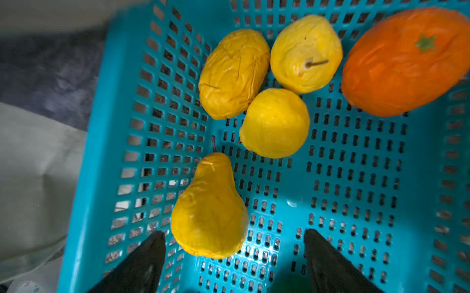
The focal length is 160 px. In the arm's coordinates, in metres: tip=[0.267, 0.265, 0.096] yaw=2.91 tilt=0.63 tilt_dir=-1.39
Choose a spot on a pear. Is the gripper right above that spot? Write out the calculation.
Pear: at (208, 213)
Going straight down, the gripper lands at: (246, 218)
Error right in the picture ≈ -0.023 m
Error up in the picture ≈ 0.008 m
Picture right, in the arm's axes = (cos(yaw), sin(yaw)) = (cos(2.91), sin(2.91)) = (-0.973, 0.230)
Picture up, in the arm's axes = (-sin(yaw), cos(yaw)) = (-0.230, -0.973)
Move = error right * picture right + error up * picture up = -0.023 * (-0.973, 0.230) + 0.008 * (-0.230, -0.973) = (0.021, -0.013) m
Target = tip + move = (0.267, 0.265) + (0.021, -0.013) = (0.288, 0.252) m
Length of the move = sqrt(0.021^2 + (-0.013)^2) = 0.025 m
Lined up (within 0.02 m)? 0.025 >= 0.02, so no
